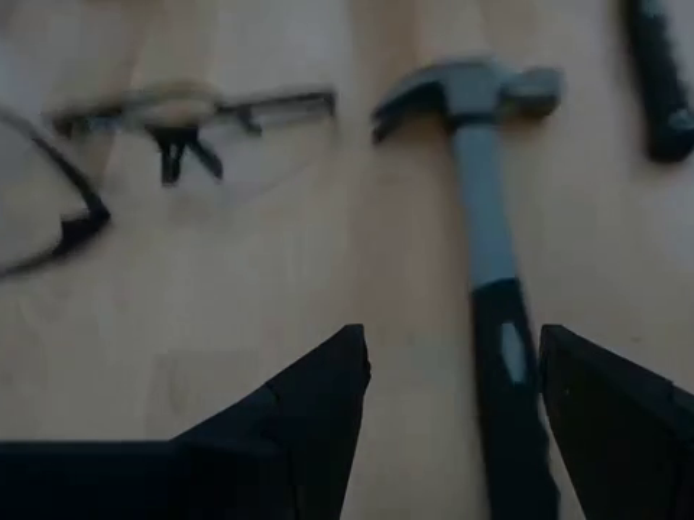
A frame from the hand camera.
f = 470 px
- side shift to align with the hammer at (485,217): 1.1 inches to the right
